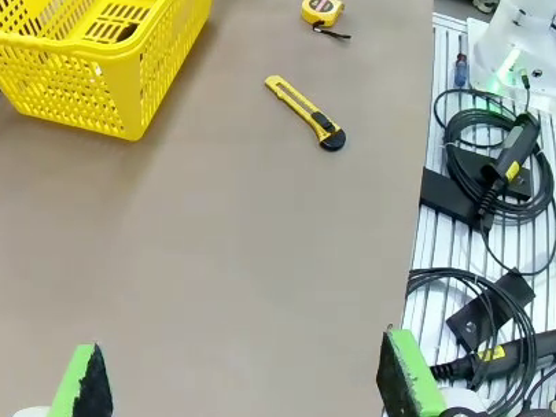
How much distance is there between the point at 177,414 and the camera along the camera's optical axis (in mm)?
444

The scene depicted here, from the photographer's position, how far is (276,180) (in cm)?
58.9

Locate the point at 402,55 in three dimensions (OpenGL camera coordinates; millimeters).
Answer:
(196, 233, -727)

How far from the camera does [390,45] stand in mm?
736

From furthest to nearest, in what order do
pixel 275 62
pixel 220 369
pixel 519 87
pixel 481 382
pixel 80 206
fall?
pixel 519 87, pixel 275 62, pixel 481 382, pixel 80 206, pixel 220 369

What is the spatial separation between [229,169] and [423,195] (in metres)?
0.332

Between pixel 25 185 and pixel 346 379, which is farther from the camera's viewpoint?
pixel 25 185

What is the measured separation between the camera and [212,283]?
517 millimetres

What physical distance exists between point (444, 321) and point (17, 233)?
0.573 m

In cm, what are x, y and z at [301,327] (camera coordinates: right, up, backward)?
(2.5, -12.2, -50.1)

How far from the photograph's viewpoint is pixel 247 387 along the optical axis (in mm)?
464

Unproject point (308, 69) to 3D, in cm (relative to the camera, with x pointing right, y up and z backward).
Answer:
(4.5, 19.8, -69.1)

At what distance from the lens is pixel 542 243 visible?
748mm

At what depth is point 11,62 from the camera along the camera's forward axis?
472 mm

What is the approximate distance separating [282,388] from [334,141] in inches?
12.02

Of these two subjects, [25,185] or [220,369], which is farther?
[25,185]

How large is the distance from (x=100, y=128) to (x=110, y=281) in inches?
7.66

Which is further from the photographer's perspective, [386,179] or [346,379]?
[386,179]

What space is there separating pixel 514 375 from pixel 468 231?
0.239 meters

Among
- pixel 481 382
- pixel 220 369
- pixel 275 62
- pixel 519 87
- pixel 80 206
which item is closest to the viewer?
pixel 220 369

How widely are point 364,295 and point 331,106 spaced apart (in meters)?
0.266

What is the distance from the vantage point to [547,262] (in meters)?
0.729

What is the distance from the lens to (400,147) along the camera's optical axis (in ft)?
2.076
